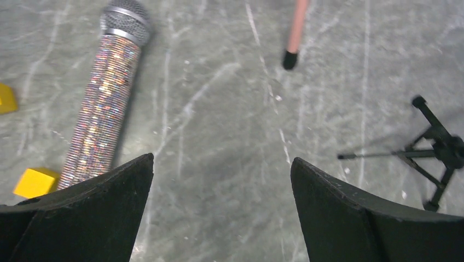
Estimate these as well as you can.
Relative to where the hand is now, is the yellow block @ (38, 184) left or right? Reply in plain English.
The answer is left.

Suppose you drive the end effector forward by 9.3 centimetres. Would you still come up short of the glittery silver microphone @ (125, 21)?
Yes

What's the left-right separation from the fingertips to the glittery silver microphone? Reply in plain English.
Approximately 10.1 centimetres to the left.

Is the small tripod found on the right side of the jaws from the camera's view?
Yes

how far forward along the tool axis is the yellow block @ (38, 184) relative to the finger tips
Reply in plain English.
Estimated 1.7 centimetres.

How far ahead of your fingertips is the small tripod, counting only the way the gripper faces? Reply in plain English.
It's 8.2 centimetres.

